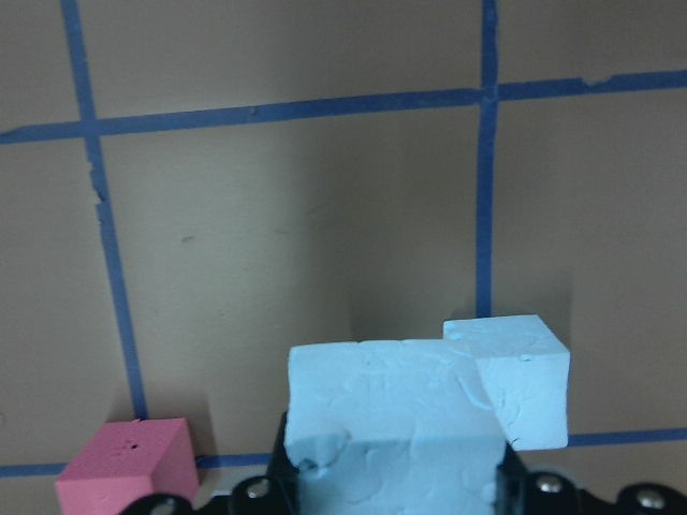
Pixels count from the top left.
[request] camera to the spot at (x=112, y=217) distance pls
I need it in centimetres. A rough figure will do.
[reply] The camera is 32 cm from the spot at (x=112, y=217).
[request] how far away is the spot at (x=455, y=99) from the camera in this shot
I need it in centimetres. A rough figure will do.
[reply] 29 cm, roughly.
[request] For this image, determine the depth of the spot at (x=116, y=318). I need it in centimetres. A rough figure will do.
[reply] 33 cm or so.
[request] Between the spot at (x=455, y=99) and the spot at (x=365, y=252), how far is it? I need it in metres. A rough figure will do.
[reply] I get 0.11 m.
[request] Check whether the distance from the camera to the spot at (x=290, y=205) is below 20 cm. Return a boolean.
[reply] False
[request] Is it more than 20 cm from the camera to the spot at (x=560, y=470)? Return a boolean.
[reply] True
